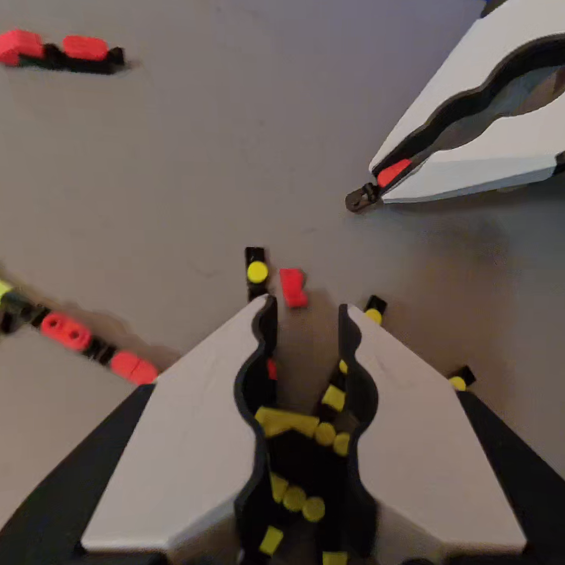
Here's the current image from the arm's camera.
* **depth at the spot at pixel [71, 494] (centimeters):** 7
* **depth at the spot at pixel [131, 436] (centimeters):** 8
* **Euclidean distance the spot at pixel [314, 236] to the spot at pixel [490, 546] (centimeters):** 15
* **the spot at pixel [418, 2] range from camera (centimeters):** 27
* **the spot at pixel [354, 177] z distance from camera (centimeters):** 21
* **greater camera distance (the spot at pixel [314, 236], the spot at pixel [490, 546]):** spot at pixel [314, 236]
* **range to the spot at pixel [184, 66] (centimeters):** 21
